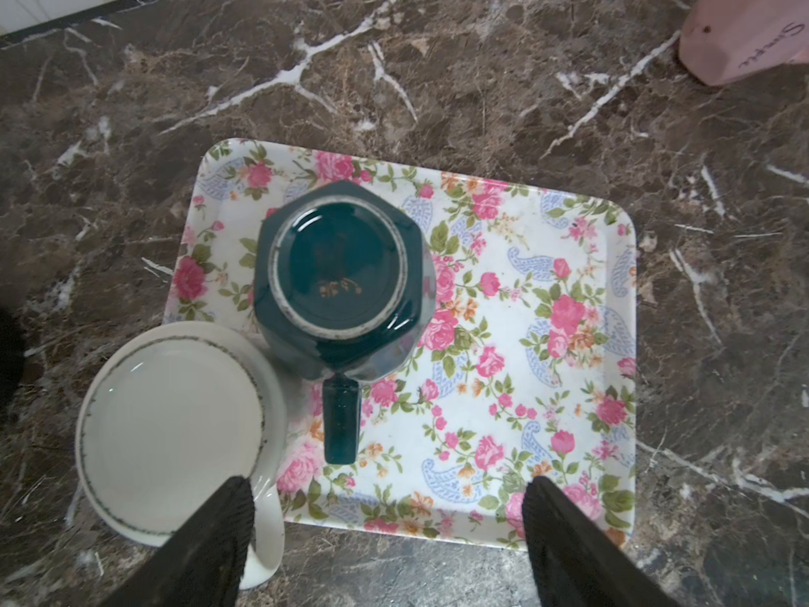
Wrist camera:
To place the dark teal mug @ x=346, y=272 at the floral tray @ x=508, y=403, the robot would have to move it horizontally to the right in the image.
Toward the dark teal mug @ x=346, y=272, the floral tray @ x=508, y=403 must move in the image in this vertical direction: up.
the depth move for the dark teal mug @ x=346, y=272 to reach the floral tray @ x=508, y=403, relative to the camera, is farther
